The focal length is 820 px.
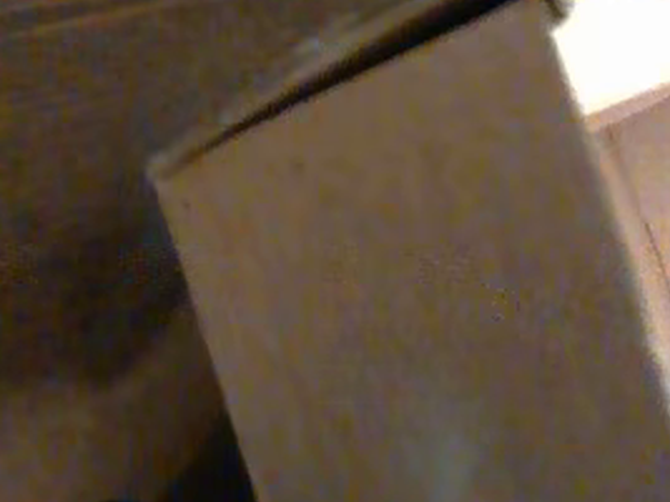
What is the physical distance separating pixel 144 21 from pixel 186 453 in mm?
82

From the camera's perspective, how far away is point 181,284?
11.5cm

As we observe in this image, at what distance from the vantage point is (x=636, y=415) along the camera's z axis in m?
0.068

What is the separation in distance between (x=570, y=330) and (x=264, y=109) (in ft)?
0.104

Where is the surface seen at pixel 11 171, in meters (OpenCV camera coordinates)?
(-0.032, -0.008, 0.078)

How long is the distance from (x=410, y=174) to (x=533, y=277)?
13 mm

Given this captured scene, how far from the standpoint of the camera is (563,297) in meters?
0.068

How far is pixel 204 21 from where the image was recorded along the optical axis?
0.309ft

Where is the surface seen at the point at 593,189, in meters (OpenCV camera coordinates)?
(0.019, -0.005, 0.066)

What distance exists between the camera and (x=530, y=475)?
7.2 cm

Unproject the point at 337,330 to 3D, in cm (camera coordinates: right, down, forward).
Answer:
(0.0, 0.7, 7.8)

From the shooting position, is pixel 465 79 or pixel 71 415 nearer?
pixel 465 79

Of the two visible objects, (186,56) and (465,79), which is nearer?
(465,79)

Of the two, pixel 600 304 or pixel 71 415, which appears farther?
pixel 71 415

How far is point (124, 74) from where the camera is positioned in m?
0.086

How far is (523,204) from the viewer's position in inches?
2.67

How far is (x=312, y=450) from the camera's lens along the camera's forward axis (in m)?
0.081

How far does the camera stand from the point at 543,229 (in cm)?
6.8

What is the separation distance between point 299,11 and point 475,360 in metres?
0.058

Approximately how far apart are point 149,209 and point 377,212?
0.038m
